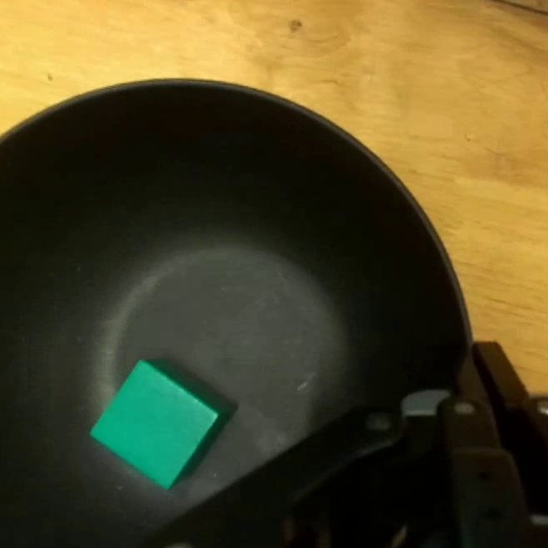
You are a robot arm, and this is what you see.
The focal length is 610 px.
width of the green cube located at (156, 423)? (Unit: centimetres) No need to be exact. Looks like 4 centimetres.
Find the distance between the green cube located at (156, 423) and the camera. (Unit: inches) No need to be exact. Roughly 8 inches from the viewpoint.
